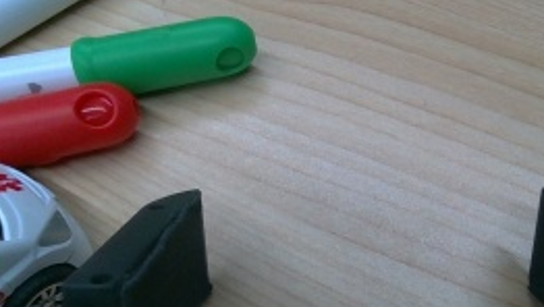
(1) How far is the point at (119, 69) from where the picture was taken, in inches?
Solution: approximately 5.0 inches
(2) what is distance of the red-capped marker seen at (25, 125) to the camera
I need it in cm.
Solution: approximately 11.7 centimeters
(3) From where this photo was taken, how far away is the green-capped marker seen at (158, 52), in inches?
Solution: approximately 5.0 inches
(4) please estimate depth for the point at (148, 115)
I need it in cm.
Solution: approximately 13.6 centimeters
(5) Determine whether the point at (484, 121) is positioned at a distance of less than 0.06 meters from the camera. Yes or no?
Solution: no
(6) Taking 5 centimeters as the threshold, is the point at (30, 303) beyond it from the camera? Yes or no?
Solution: yes
